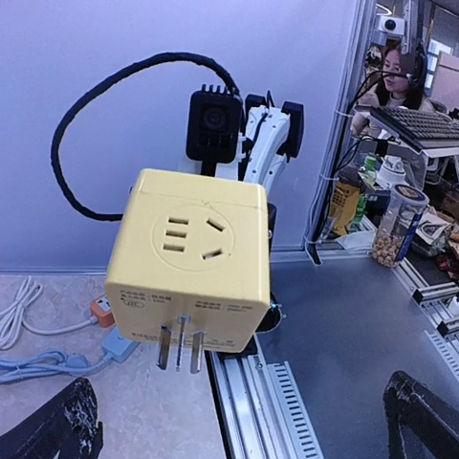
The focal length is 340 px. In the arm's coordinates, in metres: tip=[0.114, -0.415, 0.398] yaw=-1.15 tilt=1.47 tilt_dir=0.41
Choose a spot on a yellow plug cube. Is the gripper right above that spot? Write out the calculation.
Yellow plug cube: at (190, 253)
Spot straight below the gripper: below the image
Gap right in the image ≈ -0.019 m
Gap up in the image ≈ 0.045 m
Image right, in the arm's axes = (cos(yaw), sin(yaw)) = (cos(-1.15), sin(-1.15)) = (0.408, -0.913)
Image up, in the arm's axes = (-sin(yaw), cos(yaw)) = (0.913, 0.408)
Move = gap right × image right + gap up × image up = -0.019 × (0.408, -0.913) + 0.045 × (0.913, 0.408) = (0.033, 0.036) m
Target = tip + move = (0.114, -0.415) + (0.033, 0.036) = (0.147, -0.379) m
Distance to move = √(0.033² + 0.036²) = 0.049 m
Lined up (within 0.02 m)? 0.049 ≥ 0.02, so no
